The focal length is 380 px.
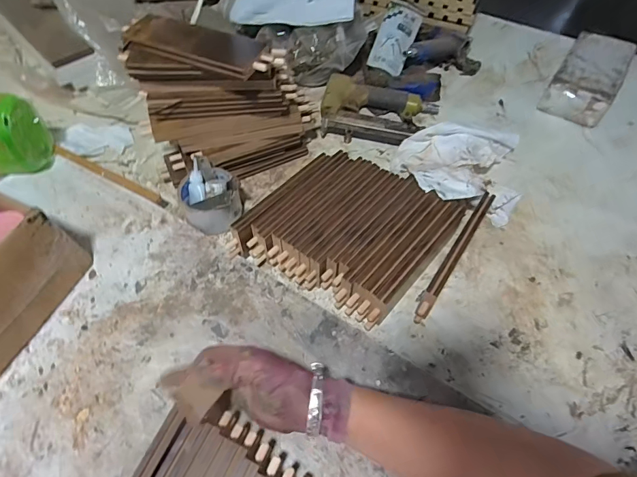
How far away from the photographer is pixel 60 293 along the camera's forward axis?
0.47 metres

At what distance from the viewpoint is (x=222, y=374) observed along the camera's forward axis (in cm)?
33.1

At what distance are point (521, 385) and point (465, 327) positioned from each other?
86 mm

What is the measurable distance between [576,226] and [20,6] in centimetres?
110.5

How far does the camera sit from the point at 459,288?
1.705 feet

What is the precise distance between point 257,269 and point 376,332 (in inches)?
6.92

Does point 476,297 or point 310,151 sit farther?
point 310,151

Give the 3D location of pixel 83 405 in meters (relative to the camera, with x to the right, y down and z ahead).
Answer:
(-0.258, 0.183, 0.410)

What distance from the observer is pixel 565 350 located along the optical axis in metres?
0.47

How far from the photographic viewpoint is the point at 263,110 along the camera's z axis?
0.54m

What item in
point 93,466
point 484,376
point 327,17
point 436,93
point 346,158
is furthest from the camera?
point 436,93

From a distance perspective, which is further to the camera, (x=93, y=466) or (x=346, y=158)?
(x=346, y=158)

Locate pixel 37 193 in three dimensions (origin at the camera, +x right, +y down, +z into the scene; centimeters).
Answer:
(-42.6, -6.8, 56.6)

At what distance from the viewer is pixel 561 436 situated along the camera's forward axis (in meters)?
0.42

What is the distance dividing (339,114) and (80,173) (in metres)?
0.44

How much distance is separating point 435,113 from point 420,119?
0.04m

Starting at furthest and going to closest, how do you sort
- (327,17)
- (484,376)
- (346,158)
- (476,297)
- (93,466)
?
(327,17) > (346,158) > (476,297) > (484,376) > (93,466)

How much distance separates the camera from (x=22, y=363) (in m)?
0.43

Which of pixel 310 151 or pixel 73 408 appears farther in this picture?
pixel 310 151

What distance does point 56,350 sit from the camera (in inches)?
17.37

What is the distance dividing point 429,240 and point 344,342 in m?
0.17

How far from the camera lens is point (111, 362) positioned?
1.435ft

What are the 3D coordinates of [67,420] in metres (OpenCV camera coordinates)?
(-0.269, 0.195, 0.401)
